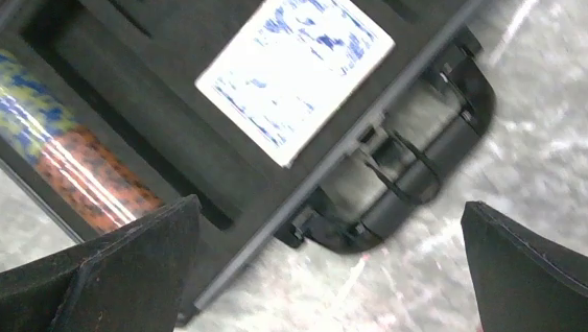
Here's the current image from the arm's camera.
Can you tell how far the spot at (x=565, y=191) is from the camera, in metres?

It's about 0.270 metres away.

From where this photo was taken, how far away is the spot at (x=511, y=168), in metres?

Looks like 0.277 metres.

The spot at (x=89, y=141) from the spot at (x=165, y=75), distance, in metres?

Approximately 0.059 metres.

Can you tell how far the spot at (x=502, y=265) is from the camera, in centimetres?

The depth is 10.7 centimetres.

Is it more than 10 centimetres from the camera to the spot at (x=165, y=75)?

yes

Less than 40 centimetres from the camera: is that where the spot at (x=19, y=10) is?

yes

